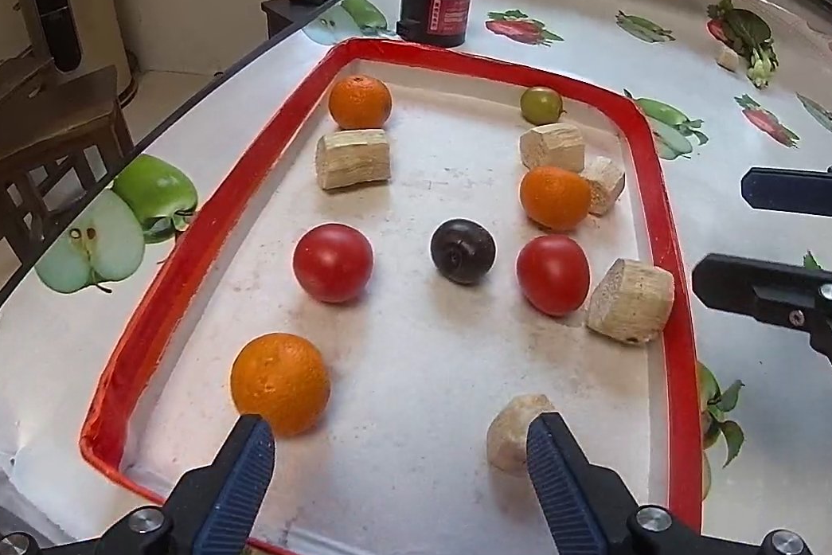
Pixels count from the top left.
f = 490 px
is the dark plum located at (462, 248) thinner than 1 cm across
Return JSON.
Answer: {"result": false}
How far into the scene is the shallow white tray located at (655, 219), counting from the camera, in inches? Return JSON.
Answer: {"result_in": 8.9}
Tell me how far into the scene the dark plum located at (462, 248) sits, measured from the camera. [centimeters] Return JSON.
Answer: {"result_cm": 20.1}
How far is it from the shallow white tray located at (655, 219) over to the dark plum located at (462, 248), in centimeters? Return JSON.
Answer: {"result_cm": 11.1}
